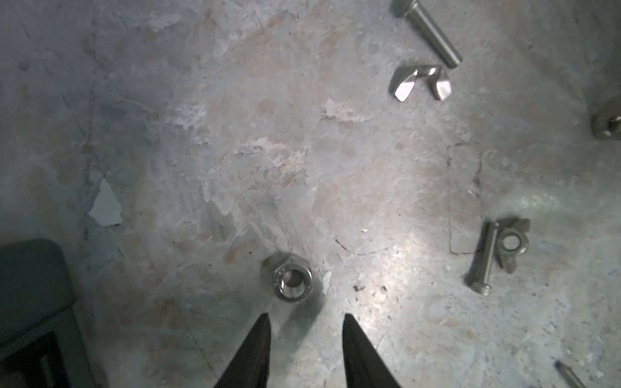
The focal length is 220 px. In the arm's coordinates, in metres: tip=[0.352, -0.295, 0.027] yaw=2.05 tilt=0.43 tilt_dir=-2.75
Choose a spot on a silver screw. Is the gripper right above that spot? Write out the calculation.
Silver screw: pixel (441, 43)
Spot straight below the gripper: (306, 298)
Gap right in the image ~ 0.066 m
Gap up in the image ~ 0.119 m
Image right, in the arm's axes = (cos(yaw), sin(yaw)) = (cos(2.05), sin(2.05)) = (-0.461, 0.887)
Image up, in the arm's axes = (-sin(yaw), cos(yaw)) = (-0.887, -0.461)
Move = gap right * image right + gap up * image up = 0.066 * (-0.461, 0.887) + 0.119 * (-0.887, -0.461) = (-0.136, 0.004) m
Target = tip + move = (0.352, -0.295) + (-0.136, 0.004) = (0.216, -0.291) m
Distance to move = sqrt((-0.136)**2 + 0.004**2) = 0.136 m
Lined up (within 0.02 m)? 0.136 >= 0.02, so no
